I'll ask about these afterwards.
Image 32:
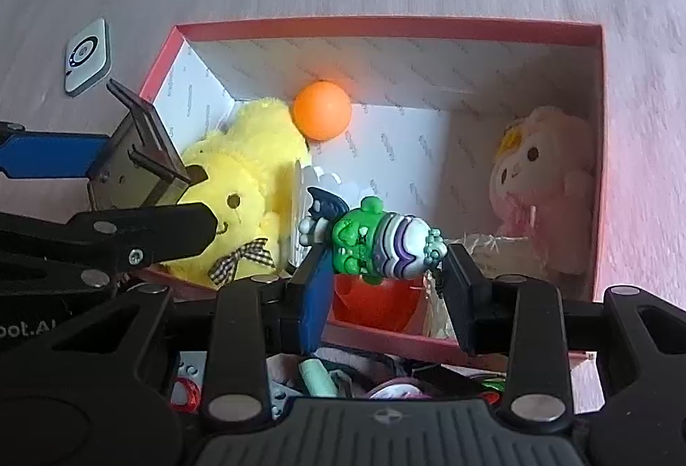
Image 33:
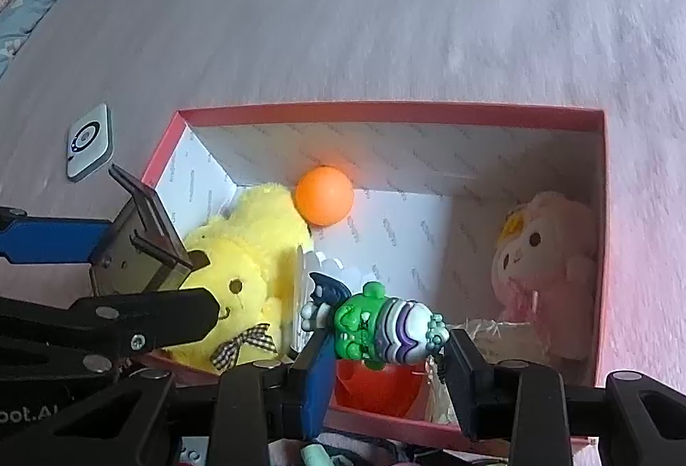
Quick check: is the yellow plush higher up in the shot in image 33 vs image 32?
no
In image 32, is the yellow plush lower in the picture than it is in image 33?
no
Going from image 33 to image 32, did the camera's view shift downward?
yes
